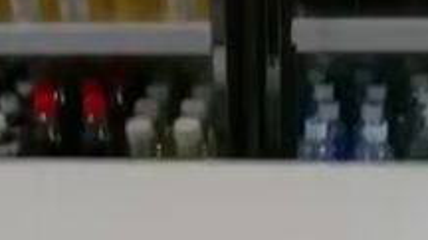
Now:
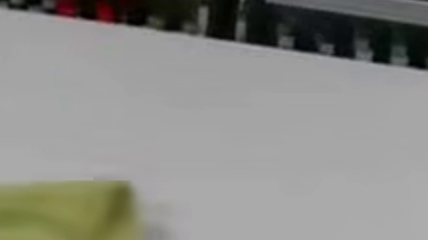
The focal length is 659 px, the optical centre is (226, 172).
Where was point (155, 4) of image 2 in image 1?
[156, 68]
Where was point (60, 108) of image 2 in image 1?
out of view
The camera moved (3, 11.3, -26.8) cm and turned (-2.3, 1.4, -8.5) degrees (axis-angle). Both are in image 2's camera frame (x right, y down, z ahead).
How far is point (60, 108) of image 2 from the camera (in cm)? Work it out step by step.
In image 1: out of view, so can't triangulate
Depth ≈ 50.3 cm
